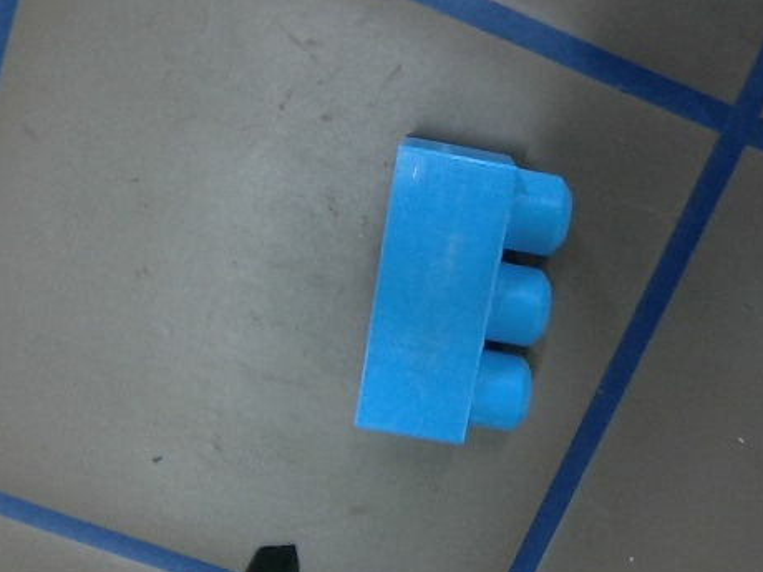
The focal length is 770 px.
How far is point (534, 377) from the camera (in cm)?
28.8
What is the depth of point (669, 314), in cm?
28.2
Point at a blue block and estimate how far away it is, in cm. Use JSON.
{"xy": [463, 206], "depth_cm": 23.9}
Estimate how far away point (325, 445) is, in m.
0.294
